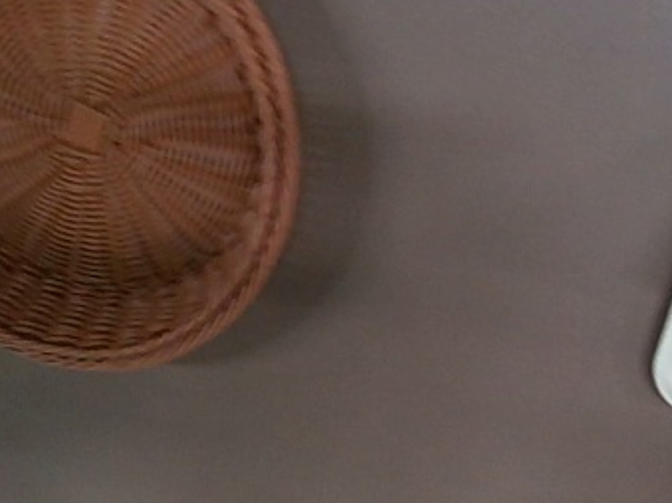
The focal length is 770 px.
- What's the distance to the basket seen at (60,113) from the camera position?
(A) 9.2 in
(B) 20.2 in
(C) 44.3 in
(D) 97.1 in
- B
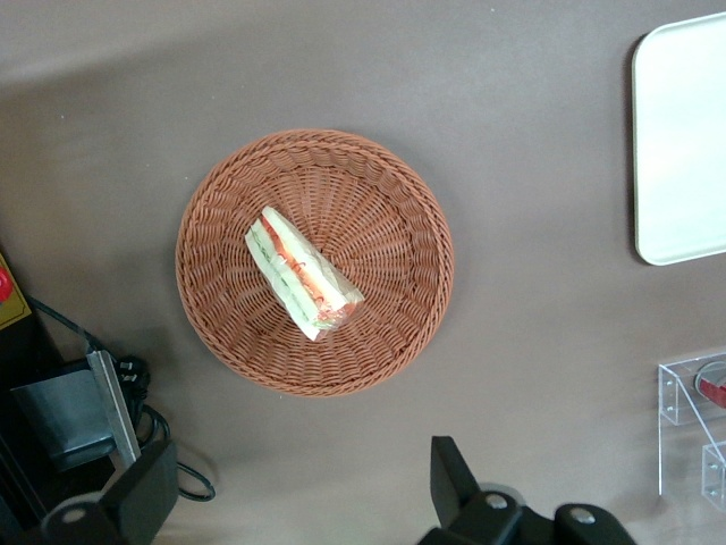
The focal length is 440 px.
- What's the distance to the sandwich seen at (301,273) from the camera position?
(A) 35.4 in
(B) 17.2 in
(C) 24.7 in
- B
